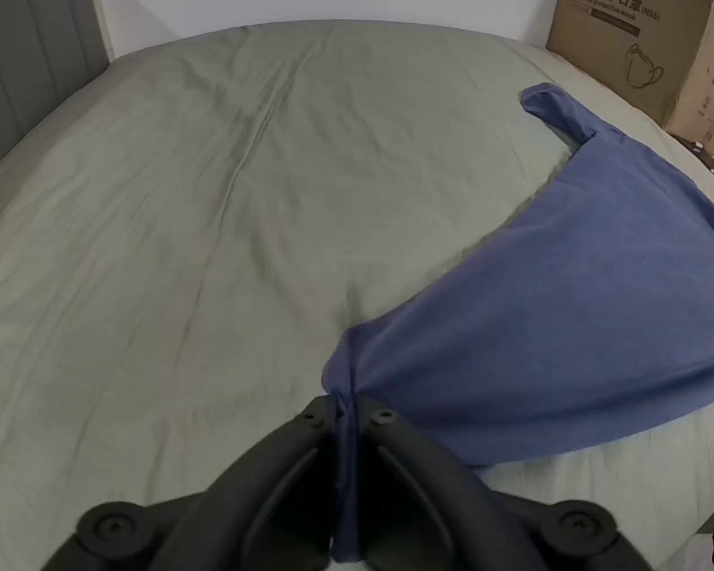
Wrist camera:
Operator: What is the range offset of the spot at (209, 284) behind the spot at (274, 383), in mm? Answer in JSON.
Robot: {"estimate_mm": 31}
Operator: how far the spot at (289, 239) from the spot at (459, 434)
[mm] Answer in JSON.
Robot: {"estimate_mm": 153}
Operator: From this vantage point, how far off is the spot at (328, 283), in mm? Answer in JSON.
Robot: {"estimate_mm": 188}
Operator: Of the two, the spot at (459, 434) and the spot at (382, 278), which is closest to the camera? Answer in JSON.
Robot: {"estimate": "spot at (459, 434)"}
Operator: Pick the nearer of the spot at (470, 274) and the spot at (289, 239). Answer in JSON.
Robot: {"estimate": "spot at (470, 274)"}
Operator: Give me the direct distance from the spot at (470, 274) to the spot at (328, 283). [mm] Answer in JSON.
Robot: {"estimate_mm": 81}
